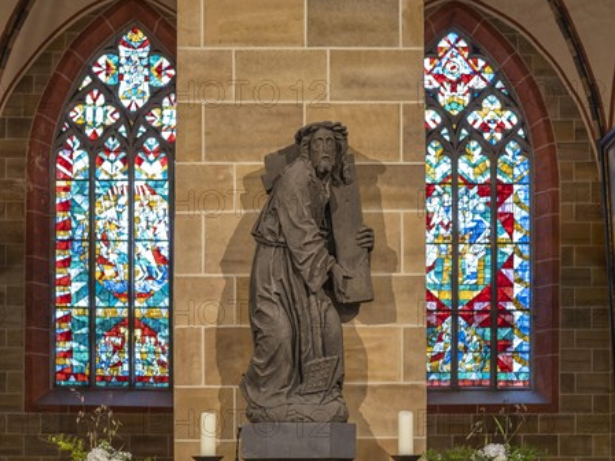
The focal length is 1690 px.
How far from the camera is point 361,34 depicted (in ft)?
32.4

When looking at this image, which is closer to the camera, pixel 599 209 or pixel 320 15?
pixel 320 15

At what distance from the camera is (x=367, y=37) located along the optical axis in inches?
389

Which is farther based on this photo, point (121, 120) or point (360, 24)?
point (121, 120)

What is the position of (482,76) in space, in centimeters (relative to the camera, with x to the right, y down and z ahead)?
(202, -178, 1956)

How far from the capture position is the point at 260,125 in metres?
9.77

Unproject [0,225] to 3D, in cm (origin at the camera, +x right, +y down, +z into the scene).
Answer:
(-344, -5, 1886)

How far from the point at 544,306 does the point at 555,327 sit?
0.89ft

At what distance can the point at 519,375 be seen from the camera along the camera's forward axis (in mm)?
18969

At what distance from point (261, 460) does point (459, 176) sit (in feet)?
36.0

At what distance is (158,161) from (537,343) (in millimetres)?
4800

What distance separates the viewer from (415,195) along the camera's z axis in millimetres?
9702

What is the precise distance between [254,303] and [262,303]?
0.05m

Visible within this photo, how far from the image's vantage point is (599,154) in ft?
56.5

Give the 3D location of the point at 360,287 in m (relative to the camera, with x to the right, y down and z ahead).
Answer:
(0.29, 0.31, 9.22)

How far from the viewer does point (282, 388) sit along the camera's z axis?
29.0 feet

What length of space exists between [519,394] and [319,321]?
400 inches

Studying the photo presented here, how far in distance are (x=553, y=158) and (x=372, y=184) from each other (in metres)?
9.67

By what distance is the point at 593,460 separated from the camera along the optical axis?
1847cm

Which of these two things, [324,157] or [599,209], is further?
[599,209]

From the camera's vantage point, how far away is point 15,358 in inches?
734
